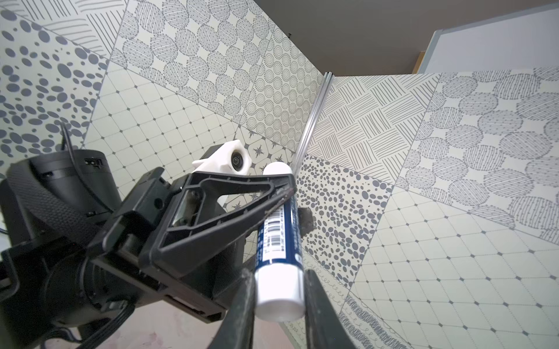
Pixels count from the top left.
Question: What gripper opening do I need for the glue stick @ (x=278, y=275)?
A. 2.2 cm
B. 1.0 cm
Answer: A. 2.2 cm

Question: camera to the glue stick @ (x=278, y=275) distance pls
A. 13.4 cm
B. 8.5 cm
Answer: B. 8.5 cm

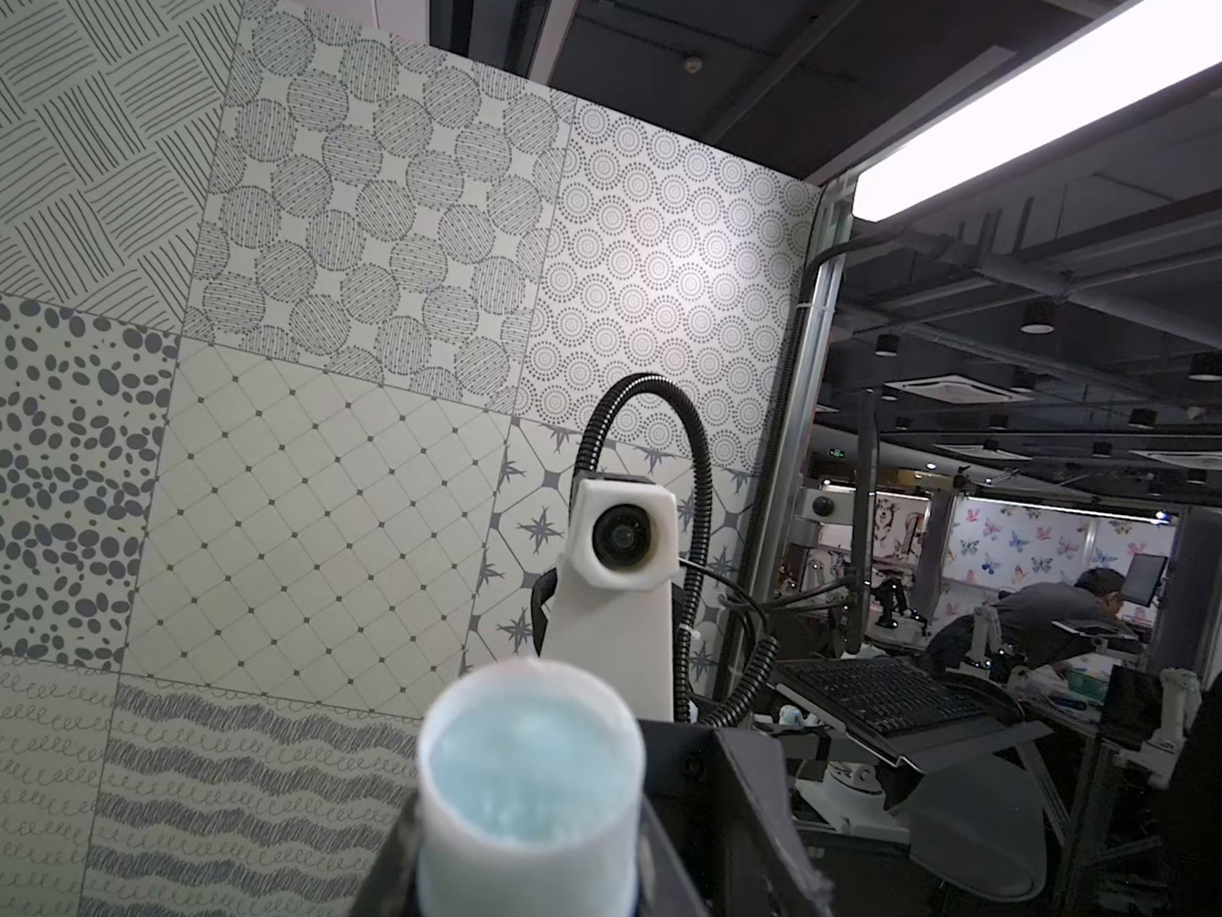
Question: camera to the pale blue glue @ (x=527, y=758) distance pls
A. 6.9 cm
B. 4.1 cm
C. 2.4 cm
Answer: A. 6.9 cm

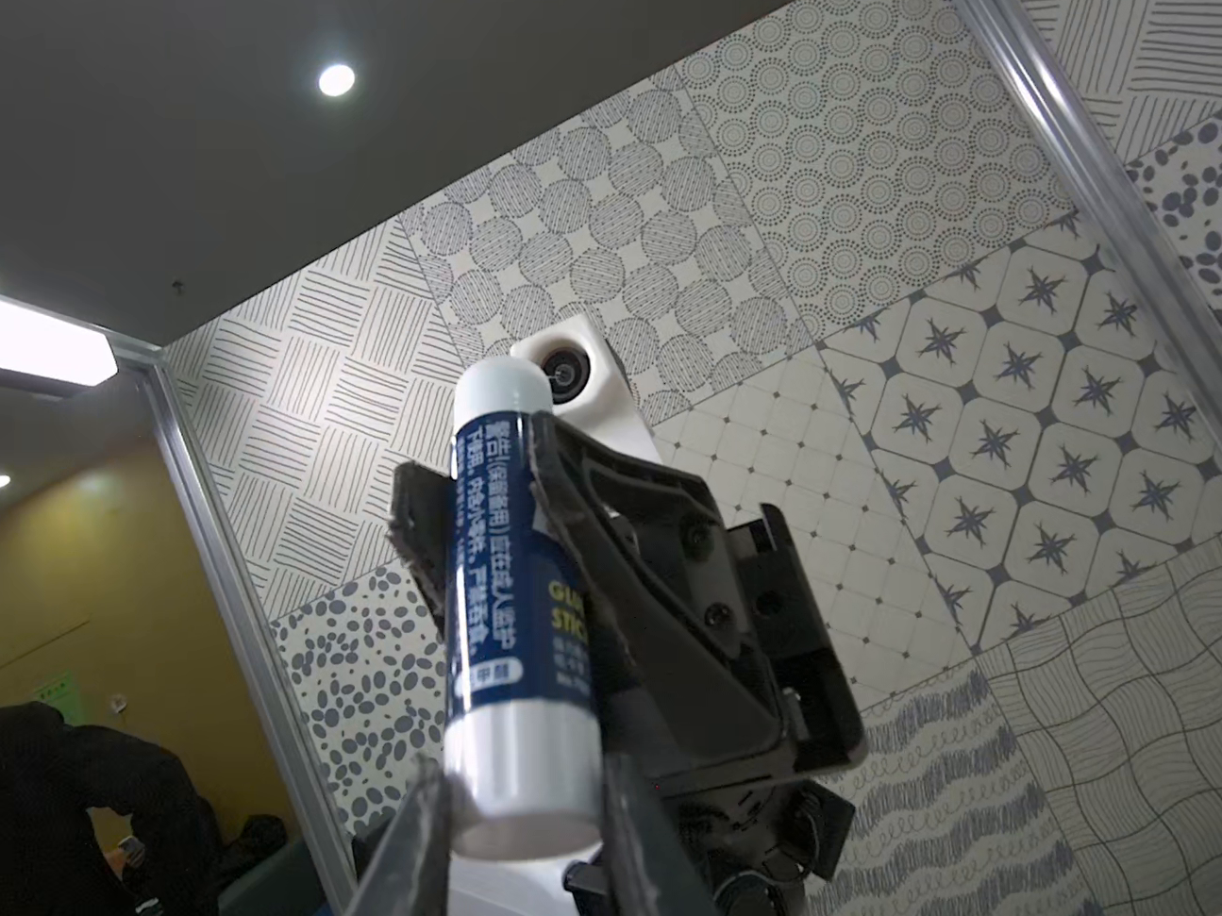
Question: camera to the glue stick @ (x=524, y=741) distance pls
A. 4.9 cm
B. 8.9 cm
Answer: B. 8.9 cm

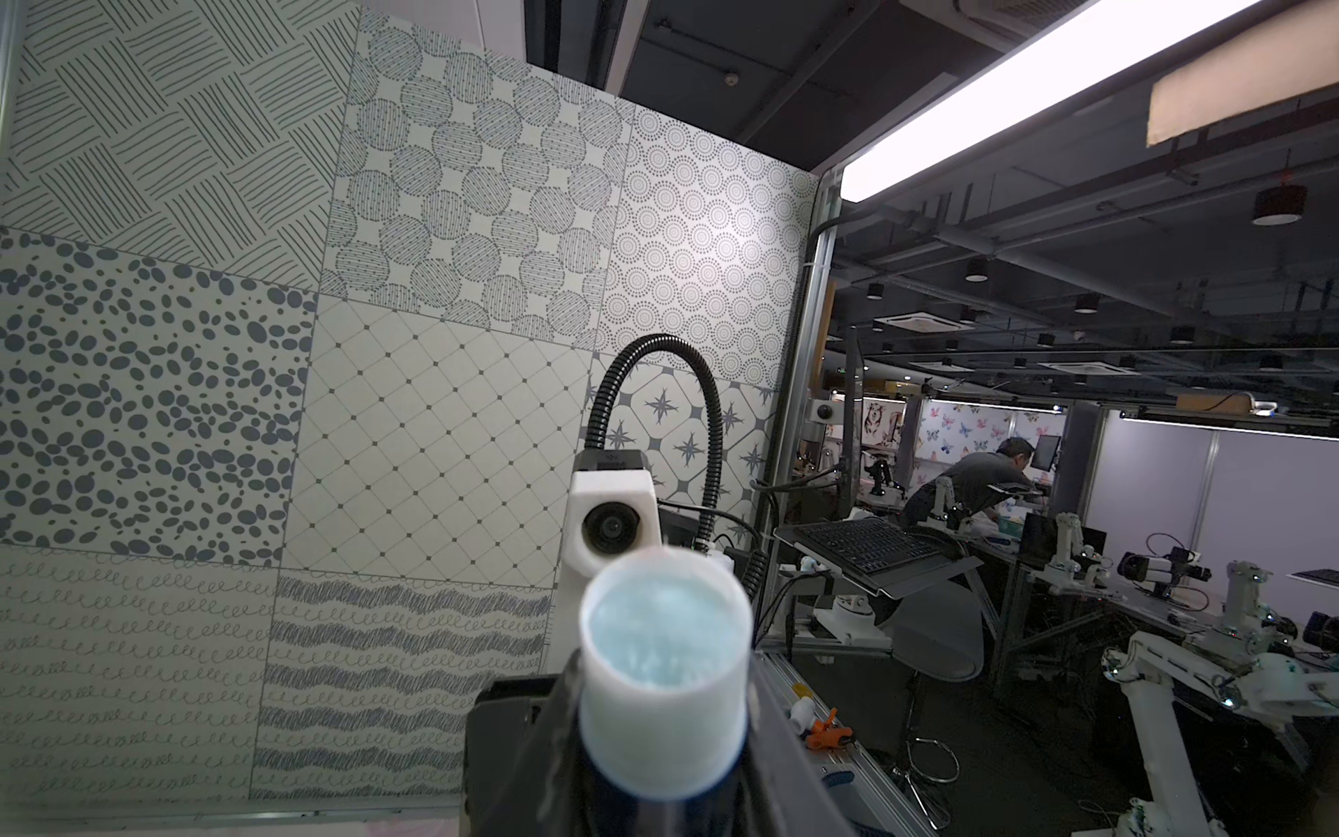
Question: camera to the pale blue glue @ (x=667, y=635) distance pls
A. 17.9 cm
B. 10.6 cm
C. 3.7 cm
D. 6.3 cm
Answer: D. 6.3 cm

